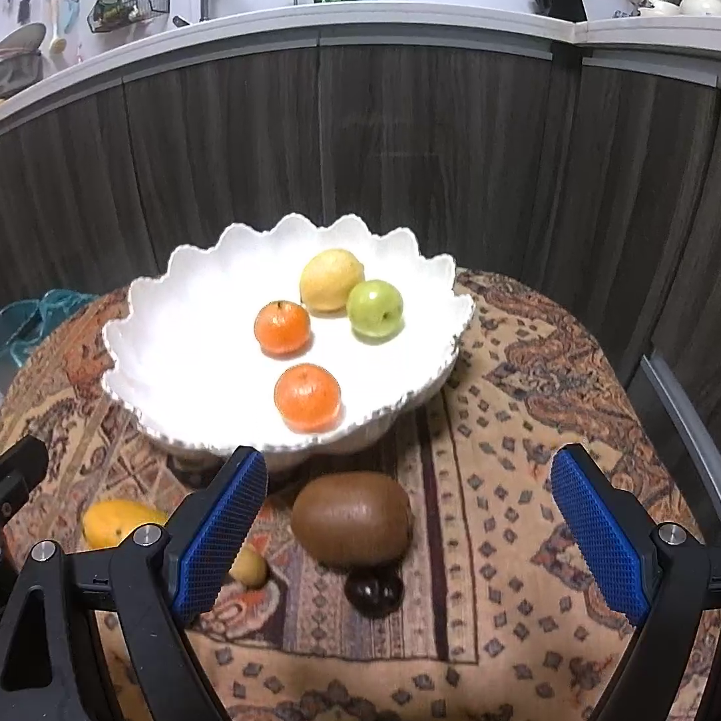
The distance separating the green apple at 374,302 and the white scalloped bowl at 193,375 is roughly 16.1cm.
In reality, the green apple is 4.5cm wide.
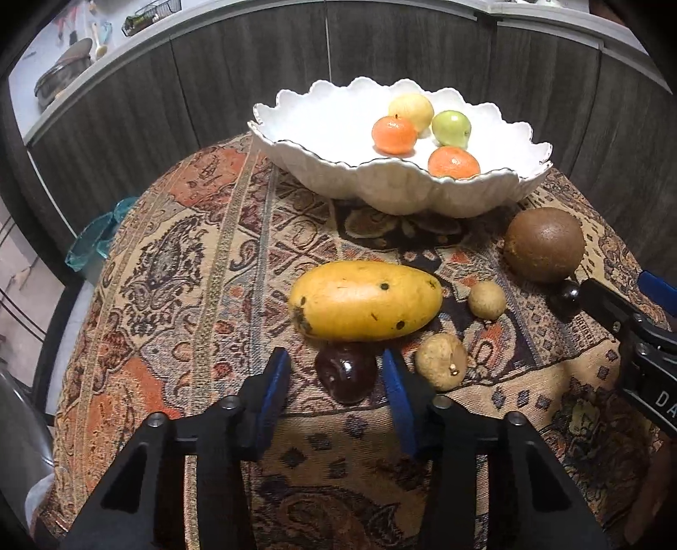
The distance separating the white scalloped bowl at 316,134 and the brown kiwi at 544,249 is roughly 24.5cm.
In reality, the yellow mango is 3.4cm wide.
